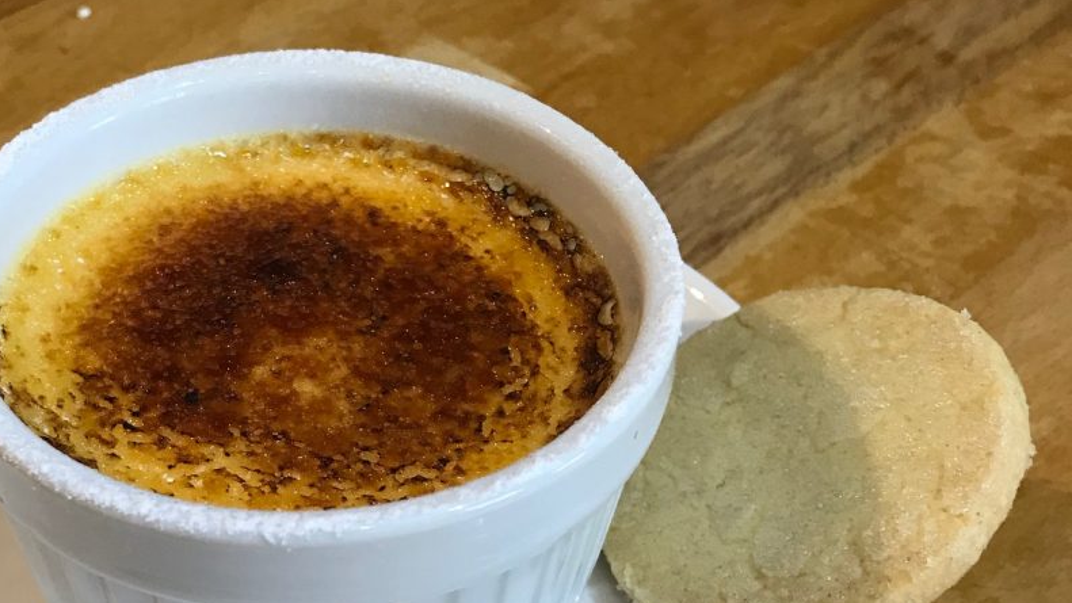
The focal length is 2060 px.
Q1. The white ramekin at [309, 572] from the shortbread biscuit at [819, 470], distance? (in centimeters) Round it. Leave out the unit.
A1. 7

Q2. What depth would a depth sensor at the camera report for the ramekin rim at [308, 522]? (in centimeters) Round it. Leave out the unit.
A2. 22

